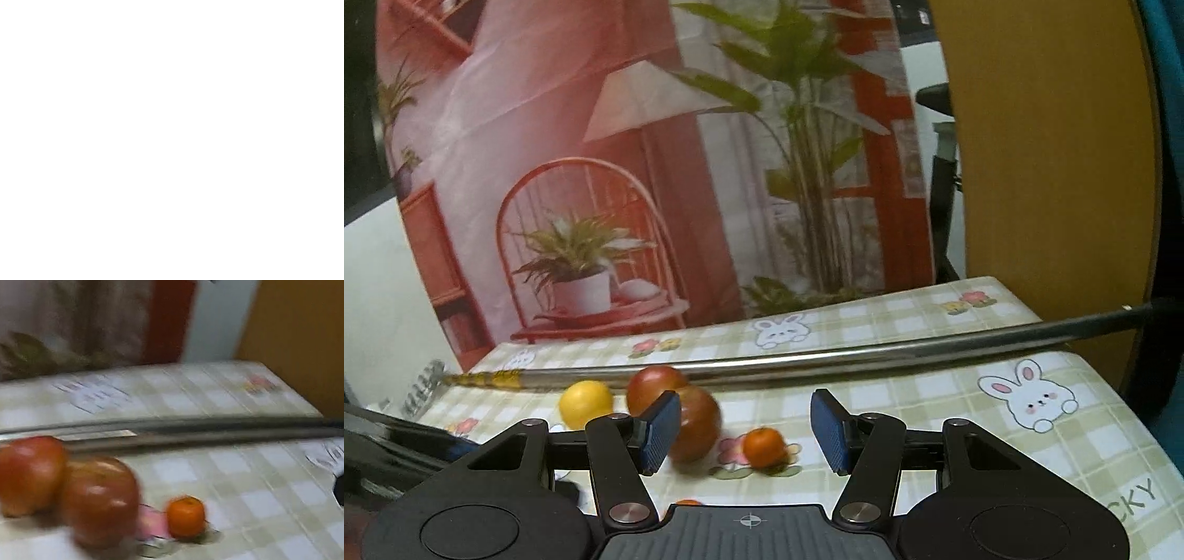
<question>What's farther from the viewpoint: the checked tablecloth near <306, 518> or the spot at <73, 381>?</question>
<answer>My answer is the spot at <73, 381>.</answer>
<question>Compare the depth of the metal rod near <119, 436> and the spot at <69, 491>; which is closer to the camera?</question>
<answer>Closer: the spot at <69, 491></answer>
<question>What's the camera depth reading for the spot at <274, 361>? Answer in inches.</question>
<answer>Roughly 27.0in from the viewpoint.</answer>
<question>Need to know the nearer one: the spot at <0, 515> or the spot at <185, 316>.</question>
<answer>That would be the spot at <0, 515>.</answer>
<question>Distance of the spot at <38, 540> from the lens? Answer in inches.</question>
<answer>Somewhere near 11.2in.</answer>
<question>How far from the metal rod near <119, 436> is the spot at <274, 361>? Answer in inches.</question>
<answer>15.6in or so.</answer>
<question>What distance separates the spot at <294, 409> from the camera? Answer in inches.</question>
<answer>It's about 22.2in away.</answer>
